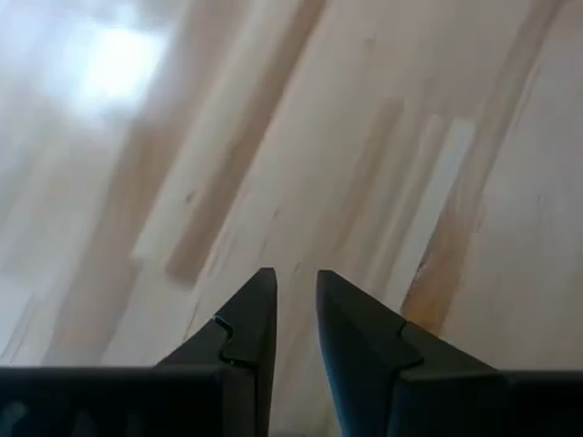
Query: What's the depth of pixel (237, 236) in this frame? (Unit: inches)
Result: 7.1 inches
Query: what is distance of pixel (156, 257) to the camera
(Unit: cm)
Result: 19.3 centimetres
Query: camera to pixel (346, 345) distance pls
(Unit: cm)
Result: 8.0 centimetres
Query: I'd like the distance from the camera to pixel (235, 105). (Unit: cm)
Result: 19.9 centimetres
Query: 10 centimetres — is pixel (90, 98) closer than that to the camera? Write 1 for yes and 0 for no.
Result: 0
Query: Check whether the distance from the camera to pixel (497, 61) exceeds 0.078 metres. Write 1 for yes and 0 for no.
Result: 1
